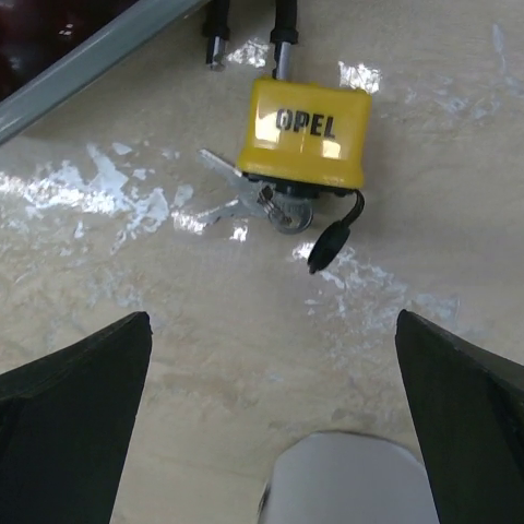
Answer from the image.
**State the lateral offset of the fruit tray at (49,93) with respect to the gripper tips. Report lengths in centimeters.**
It comes to 6.2 centimetres left.

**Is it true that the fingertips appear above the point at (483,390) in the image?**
Yes.

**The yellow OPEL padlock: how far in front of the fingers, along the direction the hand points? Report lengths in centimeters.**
Looks like 5.5 centimetres.

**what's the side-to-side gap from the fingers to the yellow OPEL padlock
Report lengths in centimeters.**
About 1.2 centimetres right, I think.

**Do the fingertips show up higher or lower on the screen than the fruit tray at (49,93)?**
In the image, the fingertips appear lower than the fruit tray at (49,93).

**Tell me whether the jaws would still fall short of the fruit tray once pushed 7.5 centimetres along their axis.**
No.

